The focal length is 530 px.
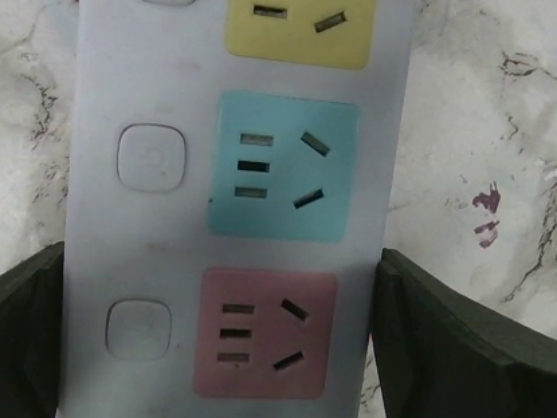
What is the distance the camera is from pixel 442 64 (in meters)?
0.173

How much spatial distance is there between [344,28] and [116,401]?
104mm

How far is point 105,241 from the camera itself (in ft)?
0.396

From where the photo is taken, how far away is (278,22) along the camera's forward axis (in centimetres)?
11.8

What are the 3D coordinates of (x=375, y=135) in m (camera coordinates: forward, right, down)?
(0.128, 0.023, -0.018)

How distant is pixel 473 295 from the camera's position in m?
0.185

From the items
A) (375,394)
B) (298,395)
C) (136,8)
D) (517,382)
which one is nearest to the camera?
(517,382)

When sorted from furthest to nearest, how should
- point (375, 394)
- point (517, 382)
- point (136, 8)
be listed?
1. point (375, 394)
2. point (136, 8)
3. point (517, 382)

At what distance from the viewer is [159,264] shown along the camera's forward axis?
12.3cm

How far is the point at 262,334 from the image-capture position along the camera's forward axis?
0.426ft

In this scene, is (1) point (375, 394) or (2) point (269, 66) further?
(1) point (375, 394)

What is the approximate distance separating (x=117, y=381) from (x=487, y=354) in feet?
0.281

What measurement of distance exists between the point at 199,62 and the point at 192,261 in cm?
4.6

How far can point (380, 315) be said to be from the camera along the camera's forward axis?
138 mm

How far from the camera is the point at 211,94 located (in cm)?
11.9

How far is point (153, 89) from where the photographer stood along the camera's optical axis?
0.117 meters

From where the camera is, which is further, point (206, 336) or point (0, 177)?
point (0, 177)

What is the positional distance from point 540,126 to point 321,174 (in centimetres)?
9.9

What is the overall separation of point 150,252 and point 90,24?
53 mm

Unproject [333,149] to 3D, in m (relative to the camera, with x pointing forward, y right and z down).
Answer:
(0.126, 0.013, -0.014)

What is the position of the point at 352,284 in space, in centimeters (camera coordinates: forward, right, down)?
(13.3, 1.8, 1.9)

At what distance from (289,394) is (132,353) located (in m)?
0.041

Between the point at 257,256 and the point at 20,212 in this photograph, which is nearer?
the point at 257,256
